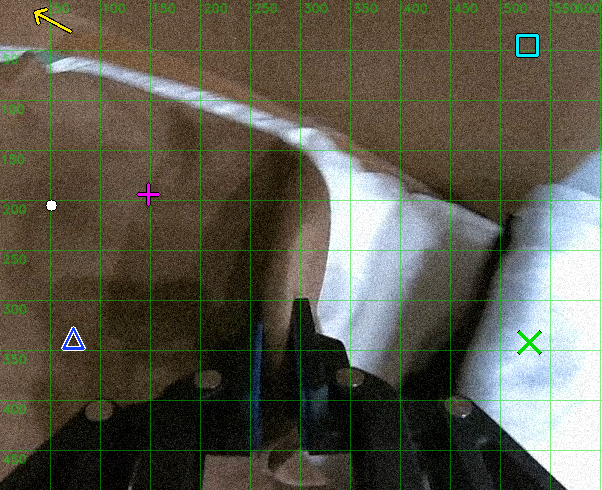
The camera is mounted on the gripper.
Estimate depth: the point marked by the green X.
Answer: Roughly 4.6 inches
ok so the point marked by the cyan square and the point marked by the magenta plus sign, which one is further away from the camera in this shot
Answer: The point marked by the magenta plus sign
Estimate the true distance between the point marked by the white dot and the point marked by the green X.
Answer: Roughly 10.0 inches
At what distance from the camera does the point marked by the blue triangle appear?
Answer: Roughly 6.0 inches
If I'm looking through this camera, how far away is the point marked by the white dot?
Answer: Roughly 6.8 inches
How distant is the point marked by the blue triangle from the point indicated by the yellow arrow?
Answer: Roughly 12.7 inches
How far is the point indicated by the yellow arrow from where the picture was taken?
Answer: Roughly 8.7 inches
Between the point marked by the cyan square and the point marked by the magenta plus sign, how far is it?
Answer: Roughly 8.3 inches
